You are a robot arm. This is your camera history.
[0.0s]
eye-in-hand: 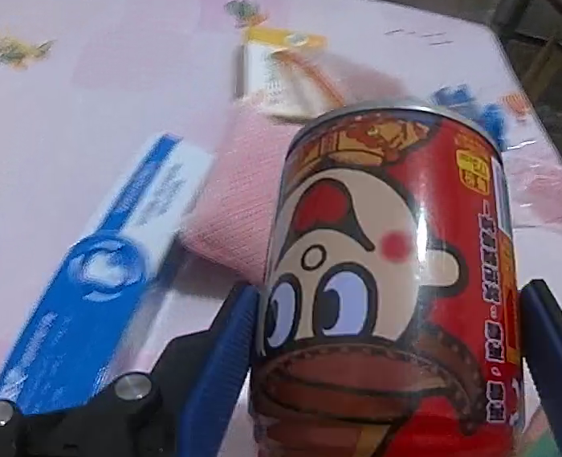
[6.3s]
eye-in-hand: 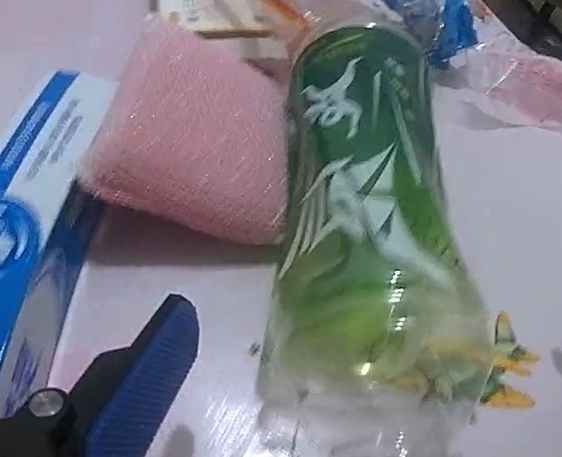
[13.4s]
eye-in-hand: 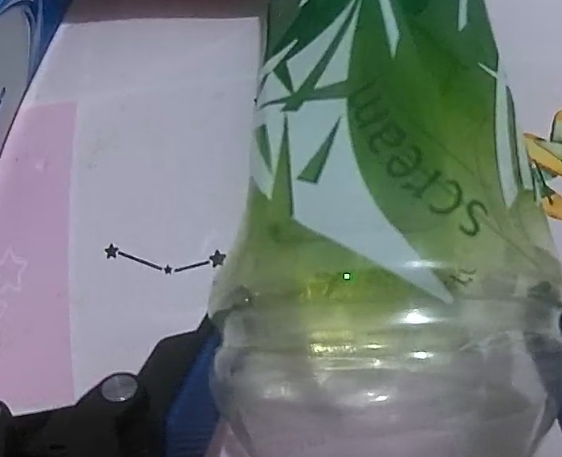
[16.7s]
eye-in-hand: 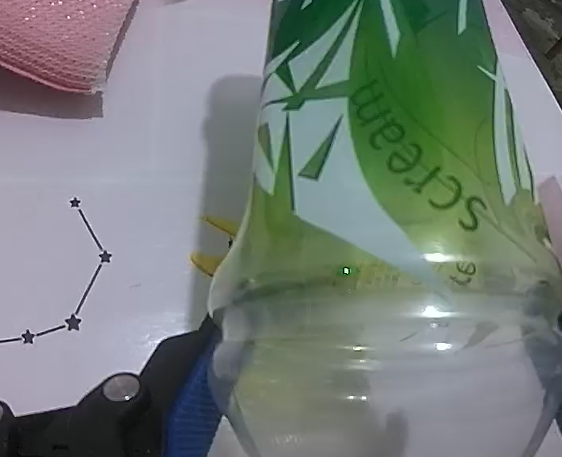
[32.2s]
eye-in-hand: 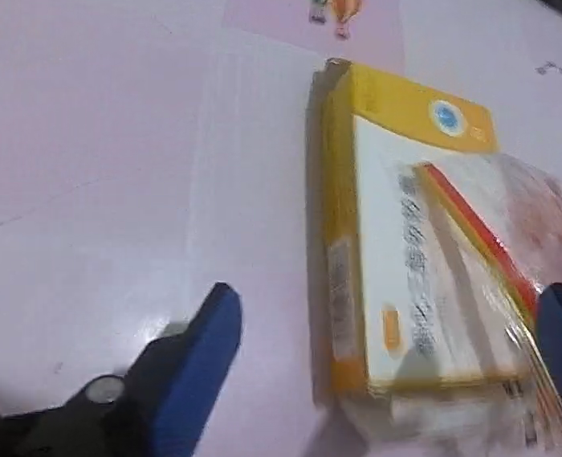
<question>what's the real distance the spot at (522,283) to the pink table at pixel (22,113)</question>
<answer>approx. 18.8 cm</answer>
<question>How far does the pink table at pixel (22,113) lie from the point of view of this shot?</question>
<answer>approx. 15.3 cm</answer>
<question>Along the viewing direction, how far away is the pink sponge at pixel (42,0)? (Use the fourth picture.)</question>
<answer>approx. 16.3 cm</answer>
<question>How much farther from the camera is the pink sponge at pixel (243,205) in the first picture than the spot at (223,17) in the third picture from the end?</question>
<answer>8.8 cm</answer>
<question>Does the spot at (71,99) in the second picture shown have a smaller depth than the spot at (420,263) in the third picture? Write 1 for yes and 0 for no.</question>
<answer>0</answer>
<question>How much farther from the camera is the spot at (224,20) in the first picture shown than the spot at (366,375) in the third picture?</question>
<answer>37.3 cm</answer>
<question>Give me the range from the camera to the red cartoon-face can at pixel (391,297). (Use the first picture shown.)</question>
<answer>approx. 8.6 cm</answer>
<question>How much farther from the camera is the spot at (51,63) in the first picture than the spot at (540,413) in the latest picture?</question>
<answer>16.9 cm</answer>
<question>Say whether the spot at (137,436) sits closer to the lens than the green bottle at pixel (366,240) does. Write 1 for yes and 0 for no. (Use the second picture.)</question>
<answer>1</answer>
